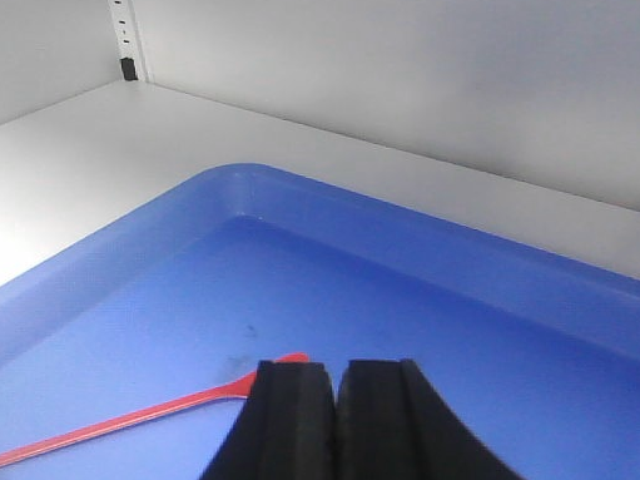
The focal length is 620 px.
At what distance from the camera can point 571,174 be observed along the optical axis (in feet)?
1.438

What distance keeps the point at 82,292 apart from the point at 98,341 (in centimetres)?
3.1

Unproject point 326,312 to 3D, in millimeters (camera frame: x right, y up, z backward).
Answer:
(4, -40, -343)

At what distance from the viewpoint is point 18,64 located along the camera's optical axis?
586 millimetres

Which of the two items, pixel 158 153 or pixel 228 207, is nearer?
pixel 228 207

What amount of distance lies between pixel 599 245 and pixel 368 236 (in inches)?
5.81

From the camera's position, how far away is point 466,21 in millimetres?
433

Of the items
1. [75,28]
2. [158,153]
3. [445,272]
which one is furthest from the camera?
[75,28]

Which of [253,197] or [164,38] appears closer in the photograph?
[253,197]

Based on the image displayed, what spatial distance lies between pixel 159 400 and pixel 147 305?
75 mm

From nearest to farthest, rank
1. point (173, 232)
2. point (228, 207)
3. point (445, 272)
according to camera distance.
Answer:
point (445, 272) < point (173, 232) < point (228, 207)

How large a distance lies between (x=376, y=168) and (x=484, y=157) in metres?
0.083

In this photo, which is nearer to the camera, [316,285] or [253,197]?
[316,285]

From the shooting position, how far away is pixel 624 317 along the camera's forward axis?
30.1 cm

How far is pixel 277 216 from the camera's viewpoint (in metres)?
0.416

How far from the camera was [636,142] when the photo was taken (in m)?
0.402

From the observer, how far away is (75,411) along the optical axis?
28.9 cm

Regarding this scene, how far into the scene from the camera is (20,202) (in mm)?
469

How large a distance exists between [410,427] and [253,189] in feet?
1.106

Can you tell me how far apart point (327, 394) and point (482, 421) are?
0.195 metres

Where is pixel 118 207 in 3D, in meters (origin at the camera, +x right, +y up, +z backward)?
(-0.147, 0.024, -0.458)

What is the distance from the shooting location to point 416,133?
19.71 inches

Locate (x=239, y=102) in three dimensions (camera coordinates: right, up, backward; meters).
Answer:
(-0.078, 0.134, -0.606)
